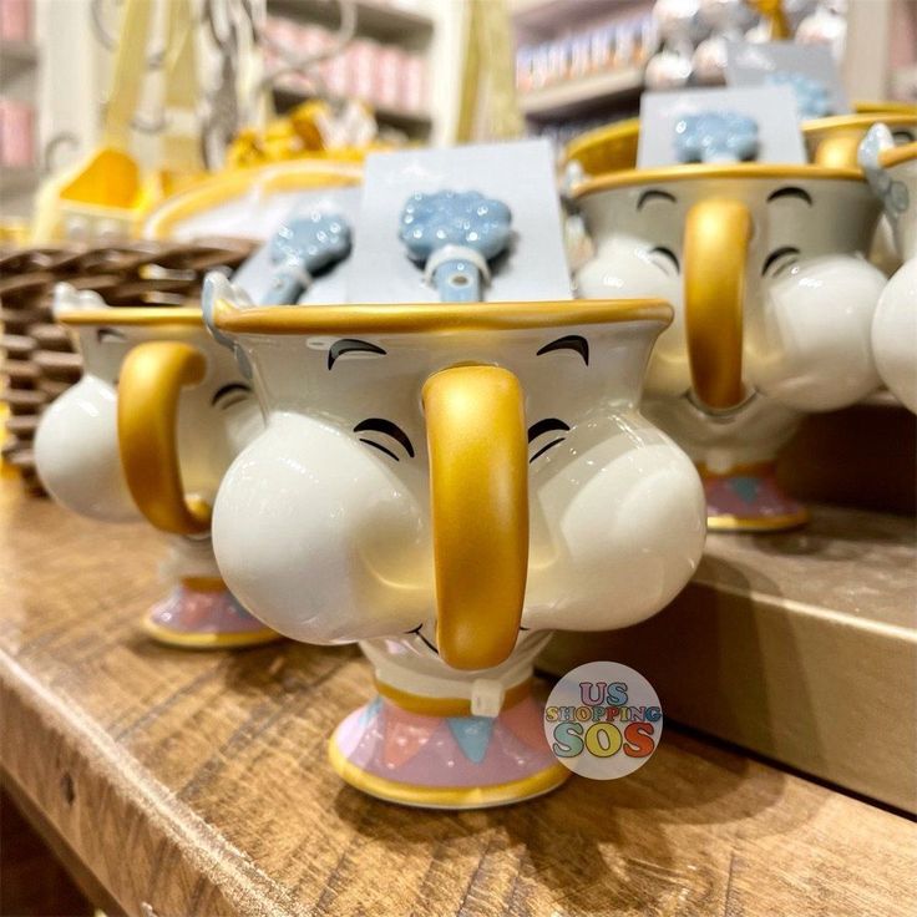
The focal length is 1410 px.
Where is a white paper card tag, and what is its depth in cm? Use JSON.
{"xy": [461, 175], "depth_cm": 40.5}
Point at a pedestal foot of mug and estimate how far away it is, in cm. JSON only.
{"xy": [445, 756], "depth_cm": 34.1}
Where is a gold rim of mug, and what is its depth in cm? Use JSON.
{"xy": [434, 314], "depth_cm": 28.8}
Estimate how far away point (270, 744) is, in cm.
37.2
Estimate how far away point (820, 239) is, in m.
0.380
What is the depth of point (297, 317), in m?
0.297
